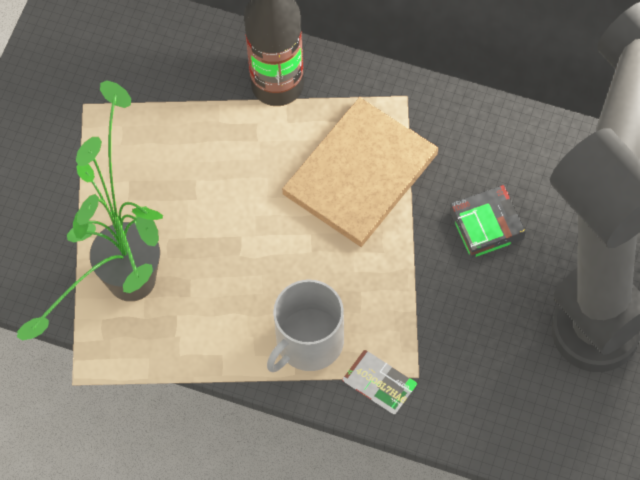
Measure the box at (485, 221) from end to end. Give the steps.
Actual size ≈ 8.3 cm
Edge pixels: (459, 231), (515, 211)
Size in pixels = √((515 - 459)² + (231 - 211)²) = 59 px
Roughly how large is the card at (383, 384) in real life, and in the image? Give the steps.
Actual size ≈ 8.5 cm
Edge pixels: (353, 364), (405, 399)
Size in pixels = √((405 - 353)² + (399 - 364)²) = 63 px
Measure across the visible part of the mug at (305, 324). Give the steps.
Actual size ≈ 12.4 cm
Edge pixels: (305, 280), (305, 370)
Size in pixels = 370 - 280 = 90 px
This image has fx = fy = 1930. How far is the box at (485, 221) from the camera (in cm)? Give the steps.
Distance from the camera = focal length · actual size / size in pixels = 1930 · 8.3 / 59 = 271.5 cm
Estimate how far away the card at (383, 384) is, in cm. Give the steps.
Distance from the camera = focal length · actual size / size in pixels = 1930 · 8.5 / 63 = 260.4 cm
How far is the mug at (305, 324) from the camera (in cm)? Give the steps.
Distance from the camera = focal length · actual size / size in pixels = 1930 · 12.4 / 90 = 265.9 cm
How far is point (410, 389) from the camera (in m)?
2.570
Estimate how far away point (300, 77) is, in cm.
272.0
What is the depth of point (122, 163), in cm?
272.0
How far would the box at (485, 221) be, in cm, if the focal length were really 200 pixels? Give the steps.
Distance from the camera = focal length · actual size / size in pixels = 200 · 8.3 / 59 = 28.1 cm
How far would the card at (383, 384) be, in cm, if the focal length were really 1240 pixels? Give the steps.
Distance from the camera = focal length · actual size / size in pixels = 1240 · 8.5 / 63 = 167.3 cm
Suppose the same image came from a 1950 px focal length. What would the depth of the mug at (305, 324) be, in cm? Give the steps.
Distance from the camera = focal length · actual size / size in pixels = 1950 · 12.4 / 90 = 268.7 cm
